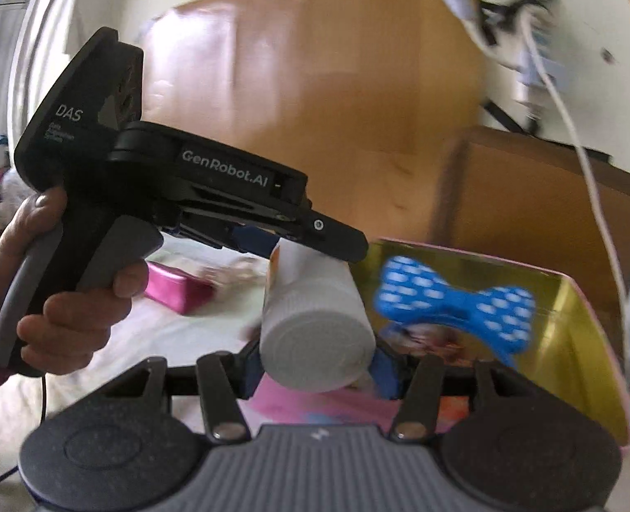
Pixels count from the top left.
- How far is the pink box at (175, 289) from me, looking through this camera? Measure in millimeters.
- Its depth is about 361 mm.
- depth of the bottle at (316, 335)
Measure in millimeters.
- The depth is 109 mm.
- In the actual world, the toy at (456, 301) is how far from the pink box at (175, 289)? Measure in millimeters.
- The distance is about 322 mm.
